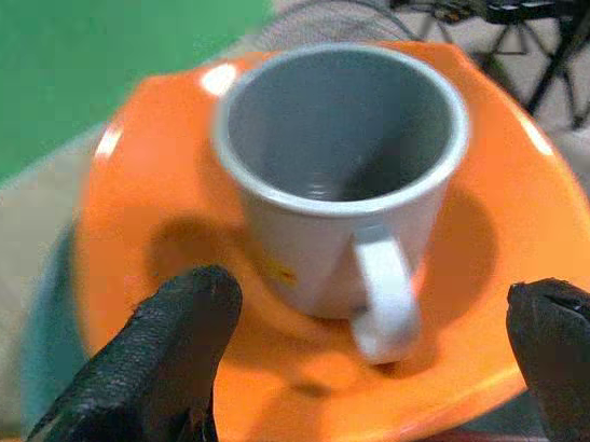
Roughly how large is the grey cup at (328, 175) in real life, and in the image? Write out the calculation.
Physical size ≈ 10.7 cm
Edge pixels: (294, 306), (363, 47)
Size in the image = √((363 − 294)² + (306 − 47)²) = 268 px
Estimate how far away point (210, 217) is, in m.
0.206
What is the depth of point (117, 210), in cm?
18.3
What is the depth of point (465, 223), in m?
0.194
